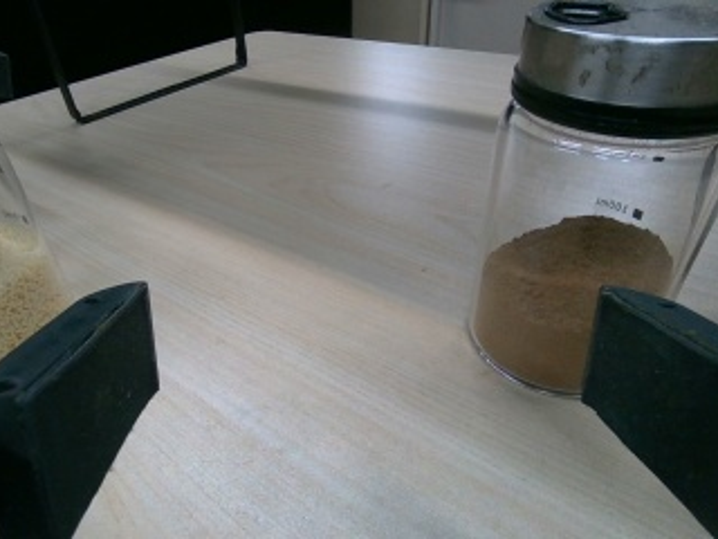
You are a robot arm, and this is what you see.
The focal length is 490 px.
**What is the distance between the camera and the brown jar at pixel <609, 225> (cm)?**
12.6 centimetres

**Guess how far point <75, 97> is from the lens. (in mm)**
442 millimetres

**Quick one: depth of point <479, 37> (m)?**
1.644 metres

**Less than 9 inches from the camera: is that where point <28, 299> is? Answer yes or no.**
yes

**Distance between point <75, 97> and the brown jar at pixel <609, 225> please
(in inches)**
19.1 inches

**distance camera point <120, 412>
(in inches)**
3.0 inches

